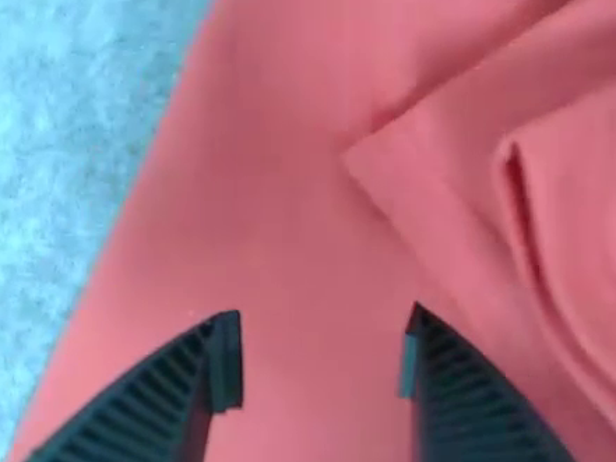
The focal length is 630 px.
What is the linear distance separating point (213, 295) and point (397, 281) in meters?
0.050

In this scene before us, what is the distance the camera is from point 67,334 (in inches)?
7.23

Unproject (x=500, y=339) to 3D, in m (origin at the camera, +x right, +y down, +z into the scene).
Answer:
(0.047, 0.026, 0.156)

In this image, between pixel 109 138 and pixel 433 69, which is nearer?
pixel 433 69

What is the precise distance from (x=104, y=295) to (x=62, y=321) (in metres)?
0.020

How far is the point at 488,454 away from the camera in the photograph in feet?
0.293

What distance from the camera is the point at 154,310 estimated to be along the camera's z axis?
17.5cm

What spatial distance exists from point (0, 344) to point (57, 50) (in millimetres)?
92

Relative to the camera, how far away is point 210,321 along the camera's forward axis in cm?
12.5

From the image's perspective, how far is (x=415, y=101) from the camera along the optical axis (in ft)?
0.510

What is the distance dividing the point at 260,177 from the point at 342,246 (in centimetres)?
2.8

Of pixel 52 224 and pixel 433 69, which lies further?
pixel 52 224

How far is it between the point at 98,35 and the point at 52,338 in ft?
0.298

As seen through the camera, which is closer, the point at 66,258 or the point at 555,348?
the point at 555,348

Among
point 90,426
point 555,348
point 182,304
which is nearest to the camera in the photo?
point 90,426

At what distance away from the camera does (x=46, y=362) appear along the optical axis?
19.0 cm

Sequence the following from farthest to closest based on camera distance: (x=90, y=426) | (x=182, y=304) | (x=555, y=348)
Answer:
(x=182, y=304)
(x=555, y=348)
(x=90, y=426)

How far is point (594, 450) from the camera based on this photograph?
15.3 cm

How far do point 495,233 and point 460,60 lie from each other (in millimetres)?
42

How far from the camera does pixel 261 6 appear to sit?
0.523 feet

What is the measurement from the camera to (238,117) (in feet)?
0.538

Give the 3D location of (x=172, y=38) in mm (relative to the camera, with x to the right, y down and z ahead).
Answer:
(-37, -53, 171)

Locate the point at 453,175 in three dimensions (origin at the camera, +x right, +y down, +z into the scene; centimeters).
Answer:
(3.5, -1.3, 15.2)
